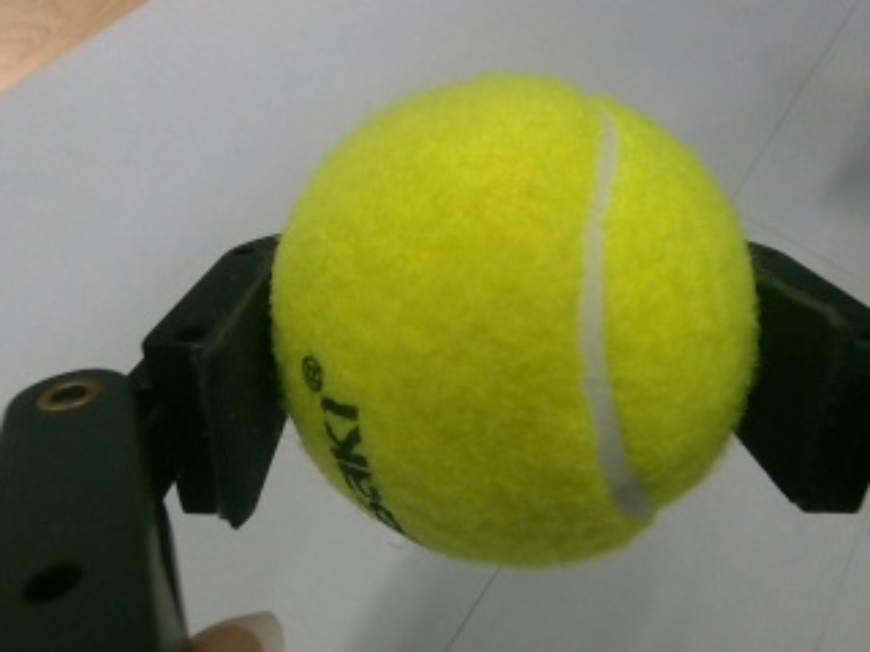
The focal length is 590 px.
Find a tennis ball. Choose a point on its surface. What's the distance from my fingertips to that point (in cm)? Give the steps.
Where the fingertips would meet: pixel (485, 300), depth: about 10.8 cm
Tennis ball: pixel (512, 292), depth: about 5.0 cm
Ahead = object depth - fingertip depth = 5.0 - 10.8 = -5.8 cm
Right of the fingertips: about 0.0 cm
Down from the fingertips: about 0.2 cm
Straight-line distance = sqrt(ahead^2 + right^2 + down^2) = sqrt((-5.8)^2 + 0.0^2 + 0.2^2) = 5.8 cm
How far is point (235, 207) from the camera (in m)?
0.245
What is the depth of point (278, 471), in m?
0.195
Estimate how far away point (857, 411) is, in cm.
7.4
